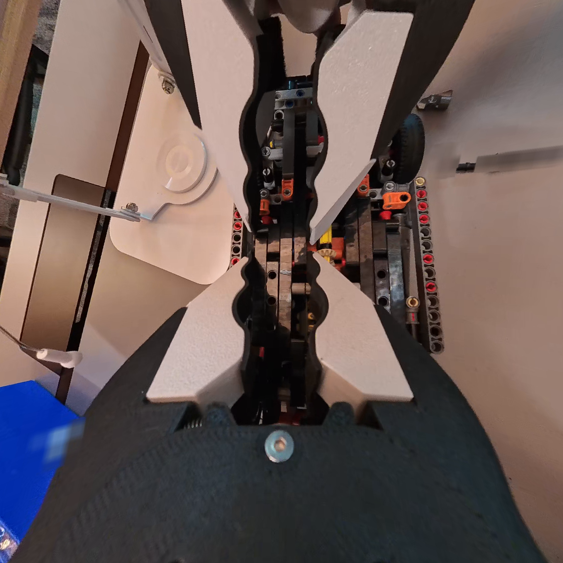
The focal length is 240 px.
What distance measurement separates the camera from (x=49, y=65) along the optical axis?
320 mm

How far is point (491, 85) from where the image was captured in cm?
17.6

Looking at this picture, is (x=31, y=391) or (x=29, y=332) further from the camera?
(x=29, y=332)

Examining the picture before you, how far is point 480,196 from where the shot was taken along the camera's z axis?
0.18 metres

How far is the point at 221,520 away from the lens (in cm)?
4.0

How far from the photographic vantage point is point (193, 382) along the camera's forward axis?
65 mm

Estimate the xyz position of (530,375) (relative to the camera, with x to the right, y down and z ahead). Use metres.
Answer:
(0.178, 0.067, 0.169)

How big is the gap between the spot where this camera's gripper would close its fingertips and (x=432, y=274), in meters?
0.09

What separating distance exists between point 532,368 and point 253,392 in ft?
0.65

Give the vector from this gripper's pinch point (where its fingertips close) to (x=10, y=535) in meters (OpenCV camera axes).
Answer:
(-0.203, 0.205, 0.025)

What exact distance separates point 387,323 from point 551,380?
0.589ft

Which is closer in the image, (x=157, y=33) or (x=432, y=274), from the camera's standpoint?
(x=157, y=33)

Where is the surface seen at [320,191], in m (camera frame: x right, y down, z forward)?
(0.018, -0.042, 0.112)

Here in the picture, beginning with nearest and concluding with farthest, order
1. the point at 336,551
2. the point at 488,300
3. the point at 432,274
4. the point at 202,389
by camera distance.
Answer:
the point at 336,551, the point at 202,389, the point at 432,274, the point at 488,300

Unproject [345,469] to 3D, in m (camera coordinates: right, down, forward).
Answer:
(0.012, 0.036, 0.046)

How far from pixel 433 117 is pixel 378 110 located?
152 millimetres

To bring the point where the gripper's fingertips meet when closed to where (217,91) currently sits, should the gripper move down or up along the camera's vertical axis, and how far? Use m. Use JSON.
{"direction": "up", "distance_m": 0.057}

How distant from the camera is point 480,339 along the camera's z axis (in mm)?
178

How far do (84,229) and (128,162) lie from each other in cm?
10.7

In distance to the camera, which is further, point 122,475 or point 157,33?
point 157,33

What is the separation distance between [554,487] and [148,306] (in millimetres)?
377

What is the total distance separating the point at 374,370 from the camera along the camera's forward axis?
6.9 centimetres

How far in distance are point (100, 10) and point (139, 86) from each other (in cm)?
12.4

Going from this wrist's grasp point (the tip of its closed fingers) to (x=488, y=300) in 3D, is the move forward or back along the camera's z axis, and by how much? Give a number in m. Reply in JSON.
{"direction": "forward", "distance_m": 0.025}

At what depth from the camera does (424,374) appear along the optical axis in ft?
0.22

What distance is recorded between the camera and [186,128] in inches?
9.72

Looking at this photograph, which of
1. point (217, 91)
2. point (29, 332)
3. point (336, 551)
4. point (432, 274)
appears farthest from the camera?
point (29, 332)
